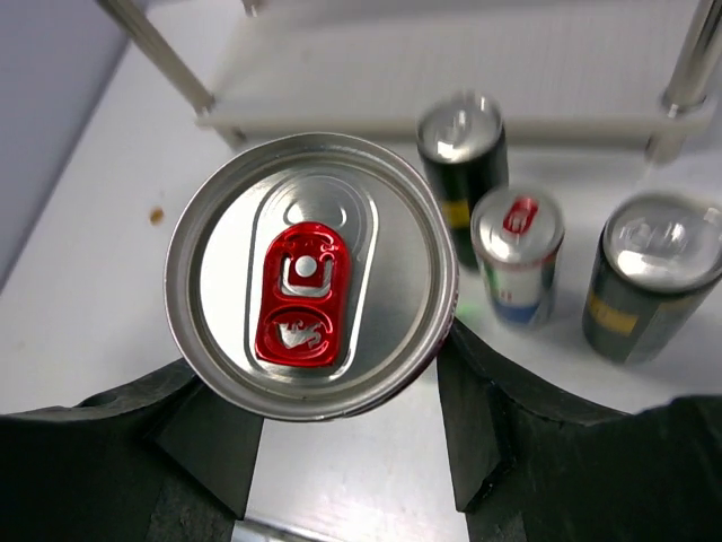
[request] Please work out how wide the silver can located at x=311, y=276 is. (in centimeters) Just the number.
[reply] 5.5
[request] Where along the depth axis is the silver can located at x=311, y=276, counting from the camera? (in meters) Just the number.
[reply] 0.081
